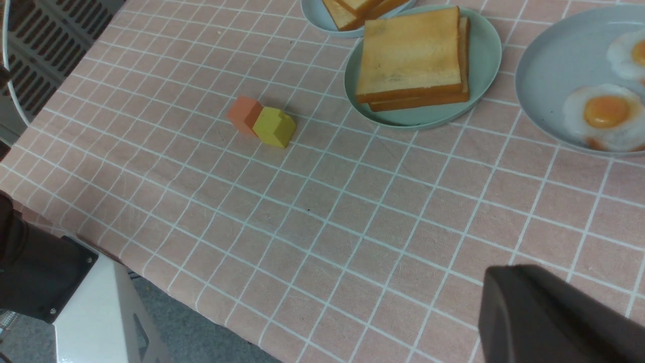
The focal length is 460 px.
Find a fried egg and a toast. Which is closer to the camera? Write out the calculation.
Fried egg: at (603, 107), depth ~ 44.4 cm
Toast: at (410, 69), depth ~ 50.6 cm
Depths: 44.4 < 50.6
Closer: fried egg
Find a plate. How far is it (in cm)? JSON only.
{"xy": [424, 117], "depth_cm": 52.1}
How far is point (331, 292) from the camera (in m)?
0.47
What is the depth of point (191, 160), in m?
0.63
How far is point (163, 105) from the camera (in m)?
0.71
